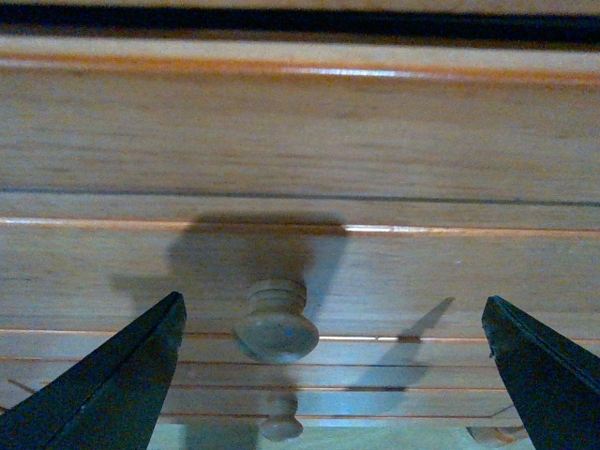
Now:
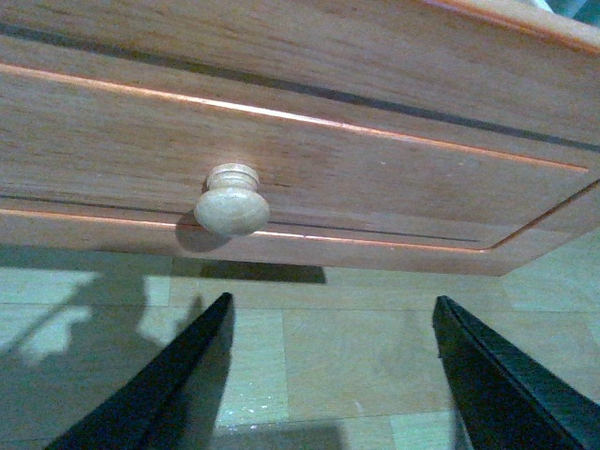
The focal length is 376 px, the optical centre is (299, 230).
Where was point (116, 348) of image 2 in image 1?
out of view
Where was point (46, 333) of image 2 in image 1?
out of view
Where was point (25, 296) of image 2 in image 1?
out of view
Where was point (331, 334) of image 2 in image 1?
out of view
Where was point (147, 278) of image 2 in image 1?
out of view
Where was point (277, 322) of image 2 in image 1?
out of view
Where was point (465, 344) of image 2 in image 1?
on the gripper
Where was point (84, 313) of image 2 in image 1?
out of view
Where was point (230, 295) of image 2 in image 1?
on the gripper
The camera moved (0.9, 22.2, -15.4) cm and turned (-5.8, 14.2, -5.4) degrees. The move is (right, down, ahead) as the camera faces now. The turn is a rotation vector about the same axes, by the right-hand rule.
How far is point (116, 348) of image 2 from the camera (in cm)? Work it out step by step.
In image 1: out of view, so can't triangulate
Estimated depth ≈ 38.1 cm
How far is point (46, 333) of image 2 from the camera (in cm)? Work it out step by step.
In image 1: out of view, so can't triangulate
Estimated depth ≈ 36.8 cm
